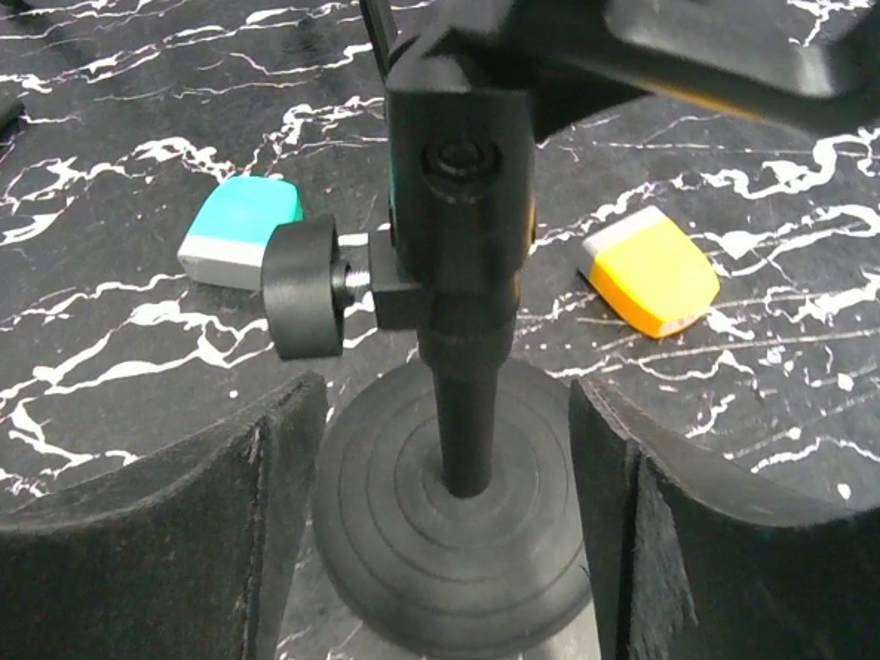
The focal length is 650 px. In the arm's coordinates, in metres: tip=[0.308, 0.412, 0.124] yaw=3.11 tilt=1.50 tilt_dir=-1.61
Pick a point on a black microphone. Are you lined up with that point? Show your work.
Black microphone: pixel (6, 0)
Where the gripper would land, going straight down: (443, 386)
Offset right in the picture ≈ -0.284 m
Offset up in the picture ≈ 0.326 m
Picture right, in the arm's axes = (cos(yaw), sin(yaw)) = (cos(3.11), sin(3.11)) = (-1.000, 0.032)
Picture up, in the arm's axes = (-sin(yaw), cos(yaw)) = (-0.032, -1.000)
Move = offset right · picture right + offset up · picture up = -0.284 · (-1.000, 0.032) + 0.326 · (-0.032, -1.000) = (0.274, -0.335) m
Target = tip + move = (0.308, 0.412) + (0.274, -0.335) = (0.582, 0.077) m
Length of the move = √(0.274² + (-0.335)²) = 0.433 m
Lined up (within 0.02 m)? 0.433 ≥ 0.02, so no
